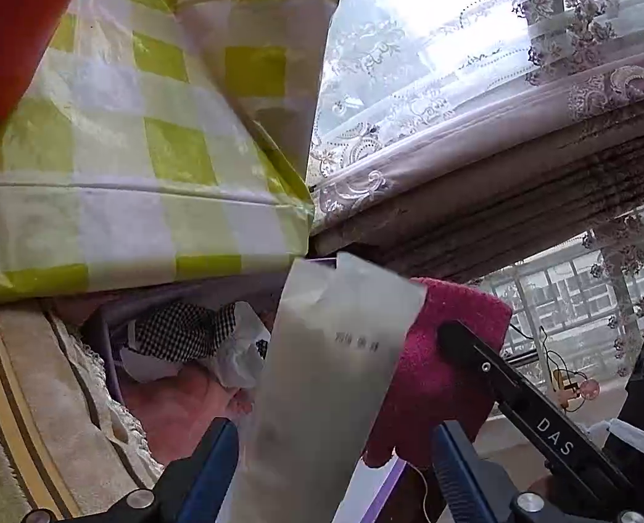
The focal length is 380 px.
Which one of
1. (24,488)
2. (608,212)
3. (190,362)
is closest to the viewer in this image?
(24,488)

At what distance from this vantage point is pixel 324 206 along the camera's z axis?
1.292m

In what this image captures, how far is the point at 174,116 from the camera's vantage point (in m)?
0.258

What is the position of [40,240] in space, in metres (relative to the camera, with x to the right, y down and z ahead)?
(-0.132, -0.016, 0.143)

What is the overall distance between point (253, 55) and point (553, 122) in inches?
37.29

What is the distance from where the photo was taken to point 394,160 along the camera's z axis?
1182 millimetres

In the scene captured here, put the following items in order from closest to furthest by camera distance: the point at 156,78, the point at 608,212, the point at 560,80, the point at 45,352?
the point at 45,352 → the point at 156,78 → the point at 560,80 → the point at 608,212

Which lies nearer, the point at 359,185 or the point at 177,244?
the point at 177,244

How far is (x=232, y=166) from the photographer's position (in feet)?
0.951

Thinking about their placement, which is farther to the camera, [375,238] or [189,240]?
[375,238]

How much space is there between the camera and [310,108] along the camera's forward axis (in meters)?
0.347

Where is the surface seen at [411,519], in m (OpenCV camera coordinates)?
(0.387, 1.090, 1.318)

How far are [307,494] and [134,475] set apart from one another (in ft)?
0.223

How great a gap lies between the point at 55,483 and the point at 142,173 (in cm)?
18.1

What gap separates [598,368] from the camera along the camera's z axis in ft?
4.722

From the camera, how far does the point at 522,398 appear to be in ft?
0.486

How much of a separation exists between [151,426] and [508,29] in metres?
1.108

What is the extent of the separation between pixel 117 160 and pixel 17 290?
102 mm

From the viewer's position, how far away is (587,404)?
4.000 ft

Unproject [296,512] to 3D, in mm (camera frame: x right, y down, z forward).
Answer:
(-11, 98, 125)

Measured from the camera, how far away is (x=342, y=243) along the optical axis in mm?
1355

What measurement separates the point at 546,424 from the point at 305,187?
28.5 centimetres

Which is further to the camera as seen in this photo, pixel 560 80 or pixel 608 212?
pixel 608 212
